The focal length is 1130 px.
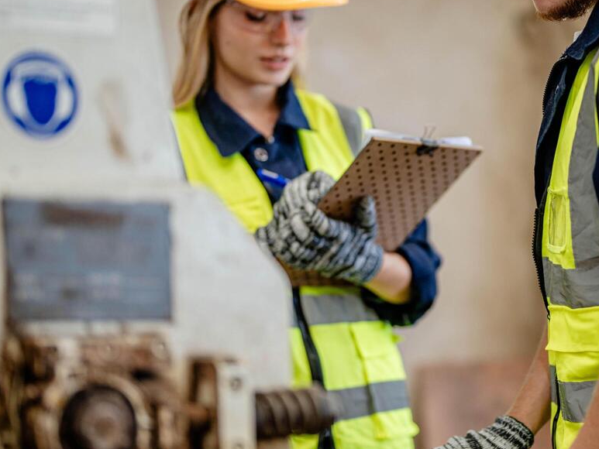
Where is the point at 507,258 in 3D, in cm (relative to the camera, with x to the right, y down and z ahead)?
(71, 12, 387)

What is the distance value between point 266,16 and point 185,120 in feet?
0.79

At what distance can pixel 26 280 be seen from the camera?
2.99ft

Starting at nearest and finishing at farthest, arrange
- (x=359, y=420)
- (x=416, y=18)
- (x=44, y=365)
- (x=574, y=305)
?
(x=44, y=365)
(x=574, y=305)
(x=359, y=420)
(x=416, y=18)

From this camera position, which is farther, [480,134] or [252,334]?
[480,134]

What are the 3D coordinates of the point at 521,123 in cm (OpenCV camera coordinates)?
(77, -35, 388)

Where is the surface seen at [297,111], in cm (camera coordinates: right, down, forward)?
(0, -22, 217)

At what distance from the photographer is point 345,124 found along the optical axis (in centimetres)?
225

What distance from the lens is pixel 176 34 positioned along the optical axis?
3.28 metres

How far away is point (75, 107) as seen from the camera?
3.23 feet

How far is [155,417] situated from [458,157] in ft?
3.70

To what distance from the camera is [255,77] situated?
2.13m

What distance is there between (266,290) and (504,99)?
9.80 feet

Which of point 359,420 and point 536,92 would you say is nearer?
point 359,420

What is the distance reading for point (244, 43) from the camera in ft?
6.93

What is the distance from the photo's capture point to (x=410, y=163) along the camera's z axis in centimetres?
190

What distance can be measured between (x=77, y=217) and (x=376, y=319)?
125 centimetres

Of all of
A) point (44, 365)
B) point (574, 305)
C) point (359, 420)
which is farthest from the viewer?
point (359, 420)

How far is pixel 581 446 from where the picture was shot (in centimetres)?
126

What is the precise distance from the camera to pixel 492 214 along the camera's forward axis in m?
3.83

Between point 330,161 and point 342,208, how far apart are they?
0.23 meters

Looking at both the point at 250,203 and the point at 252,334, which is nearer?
the point at 252,334

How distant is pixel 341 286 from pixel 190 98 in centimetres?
45
